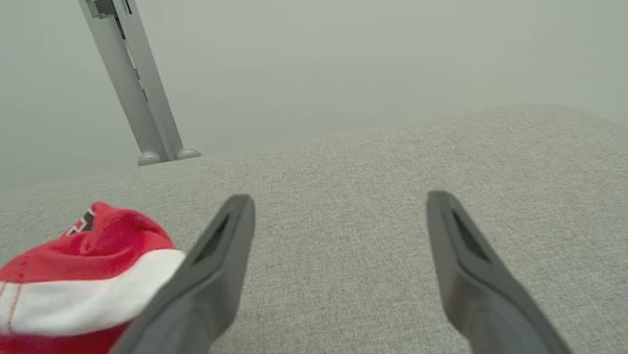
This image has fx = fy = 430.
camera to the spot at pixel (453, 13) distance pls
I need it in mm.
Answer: 668 millimeters
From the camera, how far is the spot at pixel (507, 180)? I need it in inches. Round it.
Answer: 13 inches
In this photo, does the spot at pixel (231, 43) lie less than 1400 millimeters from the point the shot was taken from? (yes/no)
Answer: yes
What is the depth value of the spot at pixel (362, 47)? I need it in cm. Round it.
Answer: 68 centimeters
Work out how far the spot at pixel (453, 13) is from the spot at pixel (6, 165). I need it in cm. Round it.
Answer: 78 centimeters
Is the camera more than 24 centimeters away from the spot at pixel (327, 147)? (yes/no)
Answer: yes
